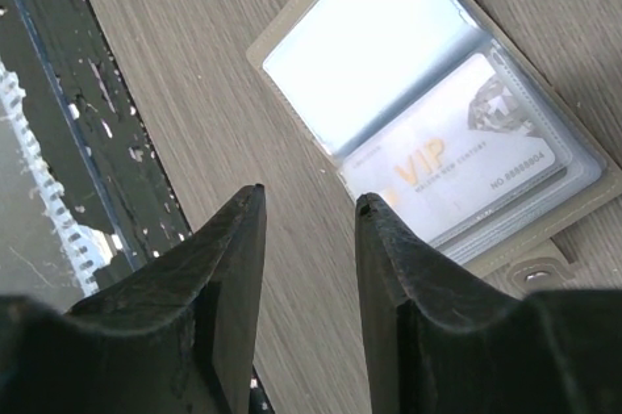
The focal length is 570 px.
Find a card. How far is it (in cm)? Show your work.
Location: (459, 155)
Edges: (406, 110), (488, 211)
Size in the image = sqrt((488 - 406)**2 + (211 - 110)**2) = 130 px
Physical size ~ 5.5 cm
Depth = focal length * physical size / size in the image = 570 * 5.5 / 130 = 24.1 cm
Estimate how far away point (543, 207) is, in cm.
22.8
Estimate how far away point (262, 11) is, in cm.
29.9
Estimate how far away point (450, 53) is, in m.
0.240
